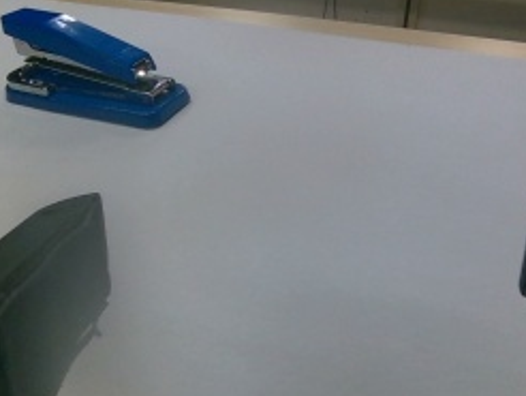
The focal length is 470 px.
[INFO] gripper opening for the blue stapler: 6 cm
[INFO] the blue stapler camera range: 31 cm
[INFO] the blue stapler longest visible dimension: 12 cm
